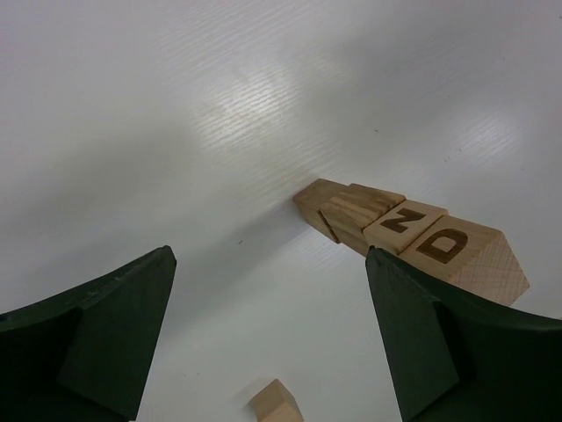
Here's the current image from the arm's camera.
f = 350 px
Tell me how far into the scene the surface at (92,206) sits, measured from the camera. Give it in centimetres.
~24.4 cm

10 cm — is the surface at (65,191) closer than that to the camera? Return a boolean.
False

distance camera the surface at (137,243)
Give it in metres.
~0.257 m

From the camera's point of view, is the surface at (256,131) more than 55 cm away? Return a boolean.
False

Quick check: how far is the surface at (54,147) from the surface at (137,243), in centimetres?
~8.5 cm

